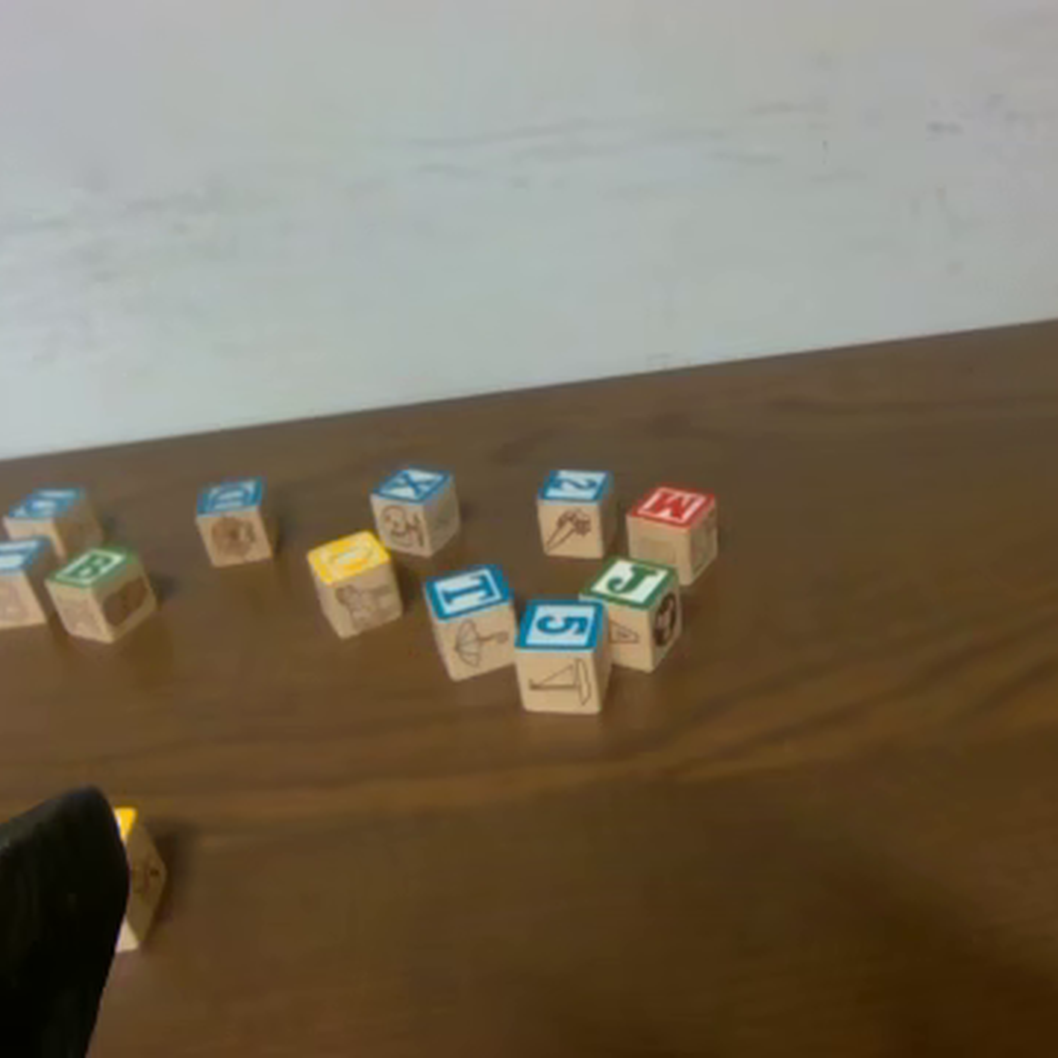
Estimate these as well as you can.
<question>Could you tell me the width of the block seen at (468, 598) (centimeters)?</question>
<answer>around 2.9 cm</answer>
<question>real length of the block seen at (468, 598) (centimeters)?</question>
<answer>around 4.1 cm</answer>
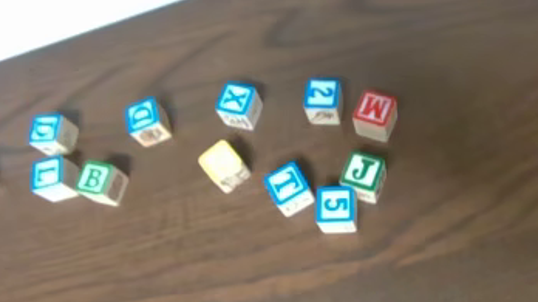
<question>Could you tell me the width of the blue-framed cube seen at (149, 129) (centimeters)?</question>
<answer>around 3.8 cm</answer>
